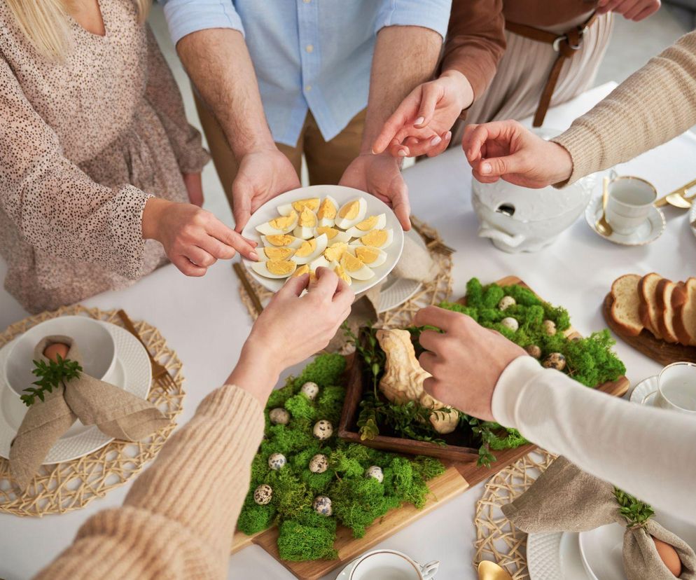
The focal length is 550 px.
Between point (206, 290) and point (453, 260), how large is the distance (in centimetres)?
62

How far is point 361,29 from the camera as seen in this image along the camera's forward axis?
1505 mm

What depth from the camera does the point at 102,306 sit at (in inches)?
53.3

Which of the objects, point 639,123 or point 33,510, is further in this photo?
point 639,123

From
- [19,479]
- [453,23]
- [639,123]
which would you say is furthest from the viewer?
[453,23]

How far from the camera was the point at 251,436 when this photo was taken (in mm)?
724

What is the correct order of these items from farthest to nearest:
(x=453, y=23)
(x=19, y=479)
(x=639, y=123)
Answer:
(x=453, y=23)
(x=639, y=123)
(x=19, y=479)

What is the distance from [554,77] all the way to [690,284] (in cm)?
78

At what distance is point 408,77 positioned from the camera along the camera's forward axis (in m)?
1.34

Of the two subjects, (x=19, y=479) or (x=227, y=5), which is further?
(x=227, y=5)

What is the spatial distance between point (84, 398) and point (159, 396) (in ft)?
0.68

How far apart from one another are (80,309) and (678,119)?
145 centimetres

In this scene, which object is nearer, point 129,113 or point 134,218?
point 134,218

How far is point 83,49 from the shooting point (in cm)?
121

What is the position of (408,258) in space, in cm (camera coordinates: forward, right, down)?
(125, 14, -7)

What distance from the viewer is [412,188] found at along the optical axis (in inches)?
62.6

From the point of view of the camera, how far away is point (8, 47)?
3.58ft

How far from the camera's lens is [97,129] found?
4.41 feet

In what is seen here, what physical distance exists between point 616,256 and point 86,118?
1.34m

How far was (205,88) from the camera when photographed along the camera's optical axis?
4.56 feet

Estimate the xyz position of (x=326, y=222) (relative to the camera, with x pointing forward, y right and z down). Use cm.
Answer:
(123, -5, -15)

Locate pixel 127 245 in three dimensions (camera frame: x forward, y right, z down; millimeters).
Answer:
(1108, -442, -89)

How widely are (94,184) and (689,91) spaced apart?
1289 millimetres
